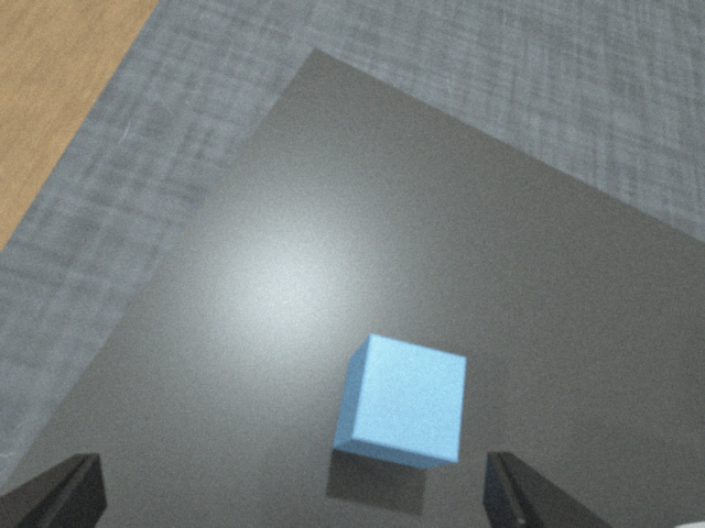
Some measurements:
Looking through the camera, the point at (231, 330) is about 0.18 m away.
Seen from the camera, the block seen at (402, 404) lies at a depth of 0.15 m.
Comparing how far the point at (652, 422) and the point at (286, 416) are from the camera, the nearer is the point at (286, 416).
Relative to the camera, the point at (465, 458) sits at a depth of 0.18 m.
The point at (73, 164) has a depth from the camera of 0.20 m.
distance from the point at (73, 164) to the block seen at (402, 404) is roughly 0.15 m
